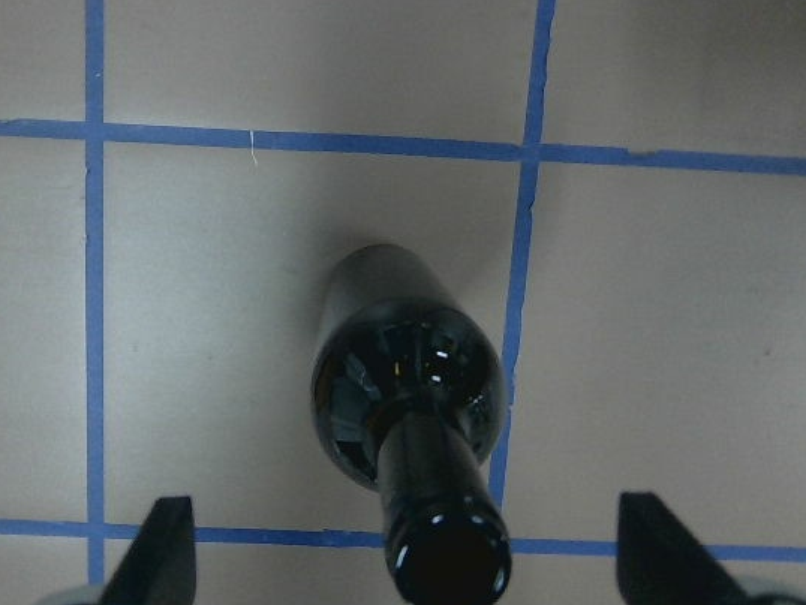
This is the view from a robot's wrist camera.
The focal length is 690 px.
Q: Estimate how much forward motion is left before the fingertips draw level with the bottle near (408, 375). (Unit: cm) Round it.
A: 7
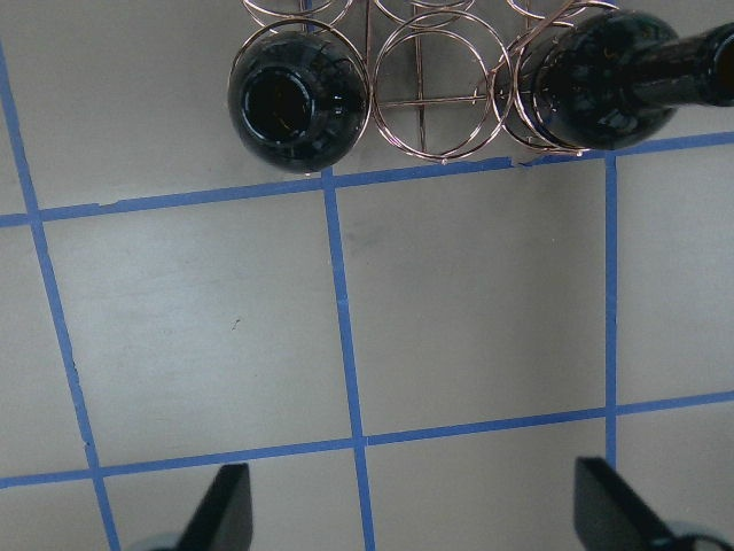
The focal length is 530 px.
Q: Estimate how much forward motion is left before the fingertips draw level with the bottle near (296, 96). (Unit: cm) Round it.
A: 3
